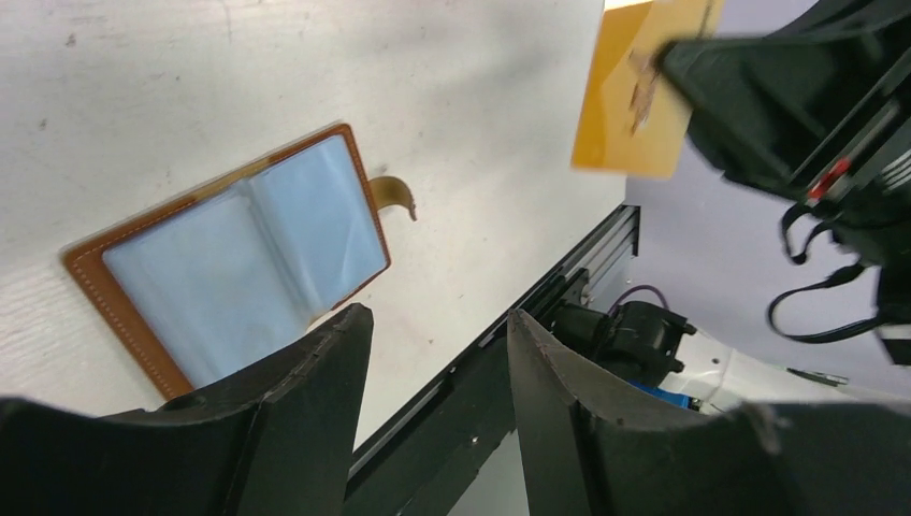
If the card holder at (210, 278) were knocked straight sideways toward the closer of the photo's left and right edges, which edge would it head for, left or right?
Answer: left
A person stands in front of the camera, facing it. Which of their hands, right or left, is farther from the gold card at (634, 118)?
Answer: right
